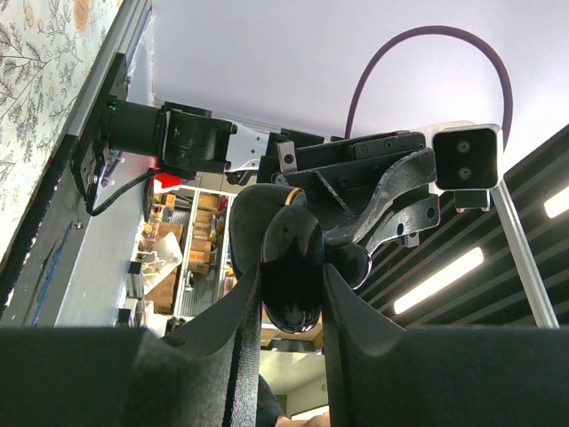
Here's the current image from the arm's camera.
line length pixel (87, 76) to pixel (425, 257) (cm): 332.0
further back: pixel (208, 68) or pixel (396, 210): pixel (208, 68)
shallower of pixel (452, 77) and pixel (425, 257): pixel (452, 77)
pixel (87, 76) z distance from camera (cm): 41.5
